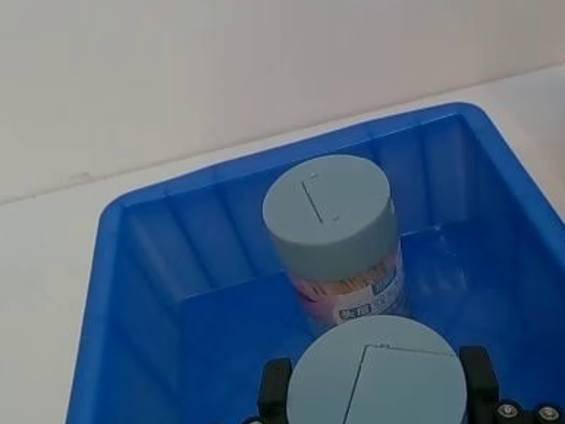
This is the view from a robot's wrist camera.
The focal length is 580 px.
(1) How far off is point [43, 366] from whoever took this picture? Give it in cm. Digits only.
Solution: 30.6
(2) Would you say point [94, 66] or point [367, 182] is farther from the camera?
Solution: point [94, 66]
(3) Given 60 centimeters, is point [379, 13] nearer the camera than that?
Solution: Yes.
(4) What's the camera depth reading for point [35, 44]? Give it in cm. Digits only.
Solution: 34.5
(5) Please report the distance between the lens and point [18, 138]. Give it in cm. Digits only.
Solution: 38.3
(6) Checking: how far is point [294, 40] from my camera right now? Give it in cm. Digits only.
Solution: 35.7
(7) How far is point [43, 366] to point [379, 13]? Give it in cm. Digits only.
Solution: 27.1
